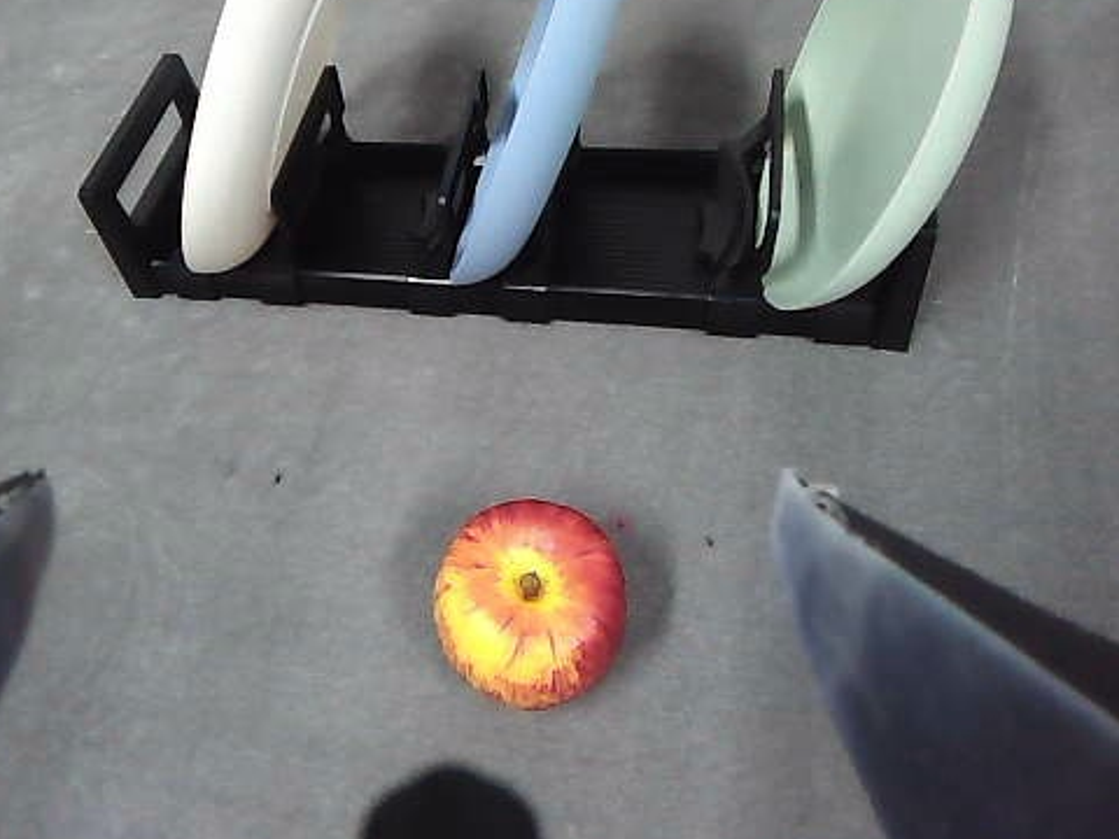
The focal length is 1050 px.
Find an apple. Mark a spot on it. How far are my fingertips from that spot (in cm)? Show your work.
Where the fingertips would meet: at (437, 500), depth: about 13.4 cm
Apple: at (530, 586), depth: about 37.3 cm
Ahead = object depth - fingertip depth = 37.3 - 13.4 = 23.9 cm
Right of the fingertips: about 3.3 cm
Down from the fingertips: about 7.7 cm
Total distance = sqrt(ahead^2 + right^2 + down^2) = sqrt(23.9^2 + 3.3^2 + 7.7^2) = 25.3 cm
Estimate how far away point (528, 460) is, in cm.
47.7
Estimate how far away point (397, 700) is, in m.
0.415
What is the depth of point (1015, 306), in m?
0.490
